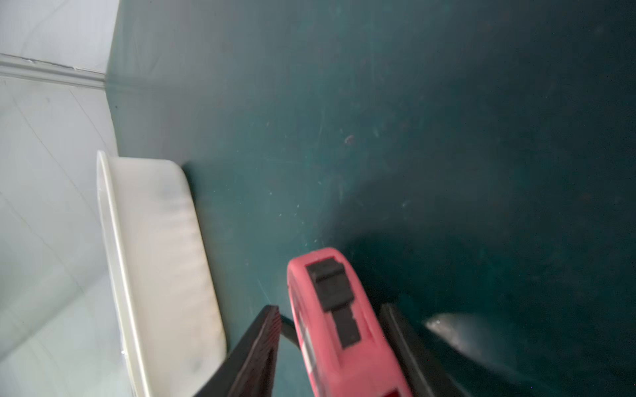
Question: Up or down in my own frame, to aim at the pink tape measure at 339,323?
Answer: Up

